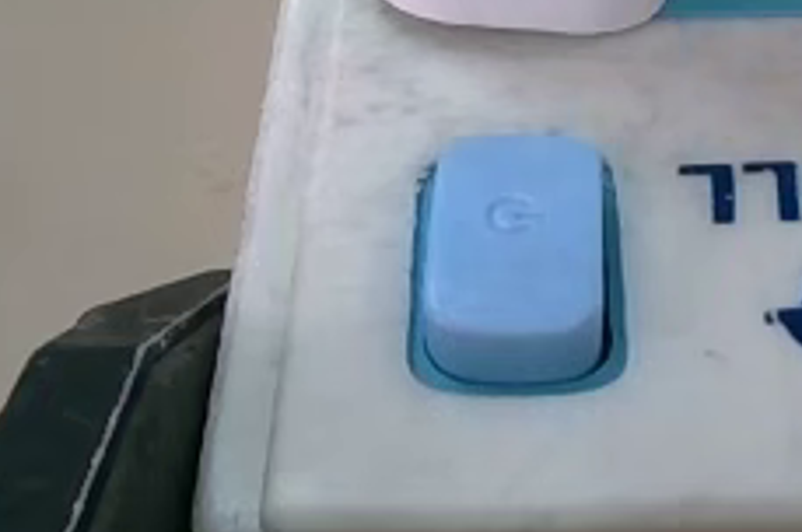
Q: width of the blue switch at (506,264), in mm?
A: 11 mm
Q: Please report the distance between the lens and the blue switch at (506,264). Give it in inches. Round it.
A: The blue switch at (506,264) sits about 3 in away.
